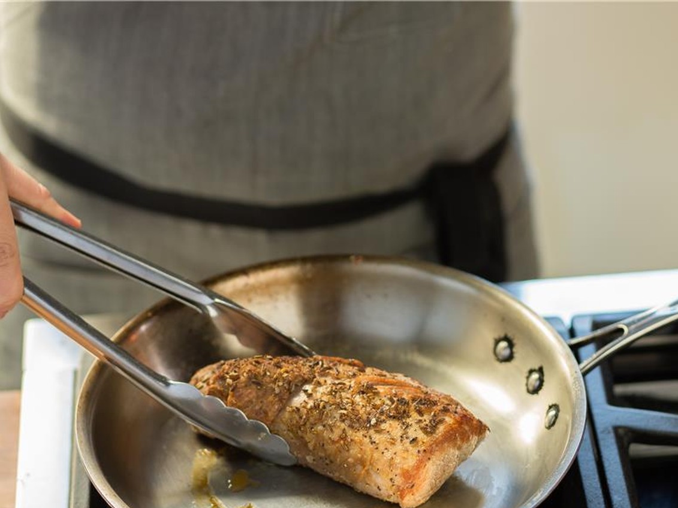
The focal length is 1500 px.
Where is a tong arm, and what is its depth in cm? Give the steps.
Position in the image: (162, 281)
Opposite edges: (10, 205), (309, 354)
Apparent span = sqrt((309 - 10)^2 + (354 - 205)^2) = 334 px
Physical span: about 20.1 cm
Distance from the camera = focal length * physical span / apparent span = 1500 * 20.1 / 334 = 90.3 cm
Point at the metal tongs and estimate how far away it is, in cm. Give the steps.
Position in the image: (142, 373)
Opposite edges: (10, 203), (294, 456)
Apparent span = sqrt((294 - 10)^2 + (456 - 203)^2) = 380 px
Physical span: about 22.2 cm
Distance from the camera = focal length * physical span / apparent span = 1500 * 22.2 / 380 = 87.6 cm
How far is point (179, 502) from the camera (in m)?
0.870
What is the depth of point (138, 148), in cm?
112.9
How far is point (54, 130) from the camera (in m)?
1.139
